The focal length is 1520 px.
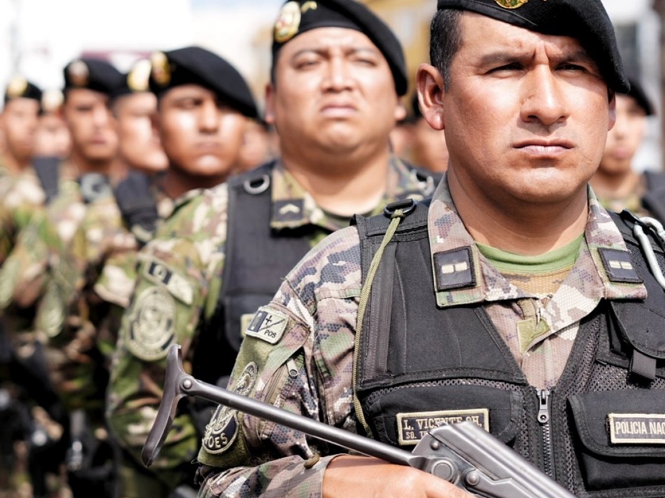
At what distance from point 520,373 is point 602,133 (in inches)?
16.6

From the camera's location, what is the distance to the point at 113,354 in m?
5.01

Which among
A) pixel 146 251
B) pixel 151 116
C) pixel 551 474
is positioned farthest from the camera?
pixel 151 116

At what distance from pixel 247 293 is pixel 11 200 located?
15.4 feet

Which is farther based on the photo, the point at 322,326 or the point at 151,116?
the point at 151,116

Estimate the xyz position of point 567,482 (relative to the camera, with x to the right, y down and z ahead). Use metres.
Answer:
(0.36, 0.36, 2.34)

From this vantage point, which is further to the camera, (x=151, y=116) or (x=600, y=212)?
(x=151, y=116)

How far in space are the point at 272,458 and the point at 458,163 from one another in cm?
58

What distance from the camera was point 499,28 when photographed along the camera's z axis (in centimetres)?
244

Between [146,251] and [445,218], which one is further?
[146,251]

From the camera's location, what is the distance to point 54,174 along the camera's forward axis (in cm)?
911

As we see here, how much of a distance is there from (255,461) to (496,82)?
0.74m

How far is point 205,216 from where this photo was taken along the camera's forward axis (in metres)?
4.24

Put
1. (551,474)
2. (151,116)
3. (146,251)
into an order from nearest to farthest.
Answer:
(551,474) < (146,251) < (151,116)

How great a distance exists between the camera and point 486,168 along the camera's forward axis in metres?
2.46

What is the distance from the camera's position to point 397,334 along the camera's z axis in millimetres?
2429

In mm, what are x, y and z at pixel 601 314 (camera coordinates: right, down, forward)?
(442, 109, 2484)

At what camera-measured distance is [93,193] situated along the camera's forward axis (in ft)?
22.6

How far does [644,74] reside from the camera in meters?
30.5

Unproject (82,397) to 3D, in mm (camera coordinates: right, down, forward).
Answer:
(-912, 546, 5650)

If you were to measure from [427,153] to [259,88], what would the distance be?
3744 cm

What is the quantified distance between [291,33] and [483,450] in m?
2.29

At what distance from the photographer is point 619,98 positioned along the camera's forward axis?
24.3ft
